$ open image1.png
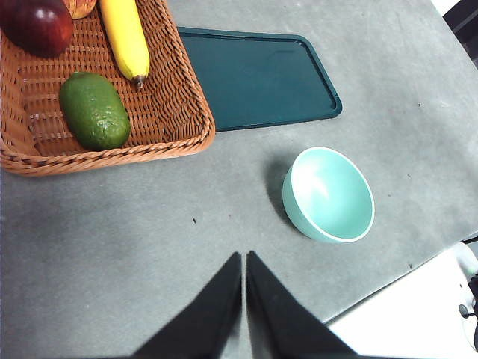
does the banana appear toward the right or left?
Left.

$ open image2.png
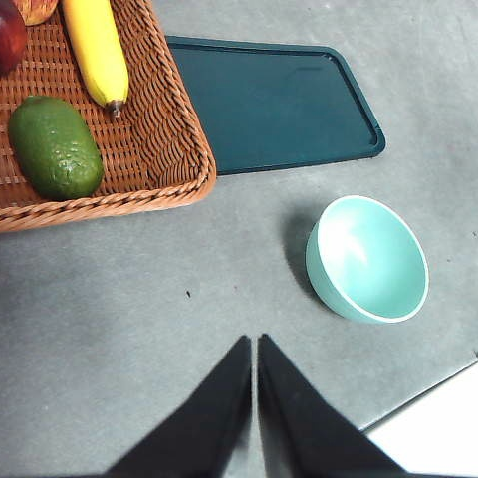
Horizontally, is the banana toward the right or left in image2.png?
Left.

